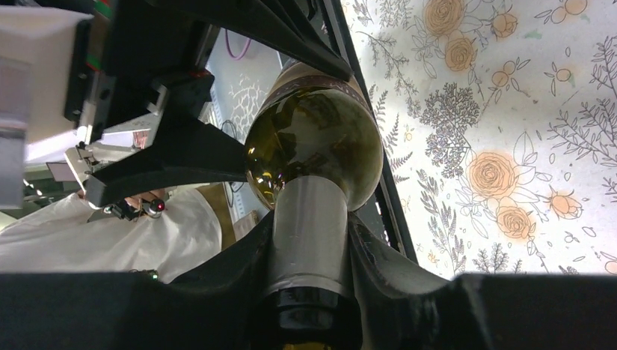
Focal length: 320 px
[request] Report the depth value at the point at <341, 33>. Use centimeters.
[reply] 39.6 cm.
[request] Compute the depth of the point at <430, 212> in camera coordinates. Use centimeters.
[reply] 32.7 cm.
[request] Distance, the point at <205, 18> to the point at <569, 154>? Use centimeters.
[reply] 24.5 cm.
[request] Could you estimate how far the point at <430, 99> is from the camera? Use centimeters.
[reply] 30.6 cm.
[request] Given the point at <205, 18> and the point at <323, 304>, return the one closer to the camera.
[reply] The point at <323, 304>.
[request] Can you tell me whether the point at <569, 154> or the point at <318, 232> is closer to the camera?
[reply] The point at <318, 232>.
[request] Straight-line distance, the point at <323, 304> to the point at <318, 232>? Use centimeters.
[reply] 2.6 cm.
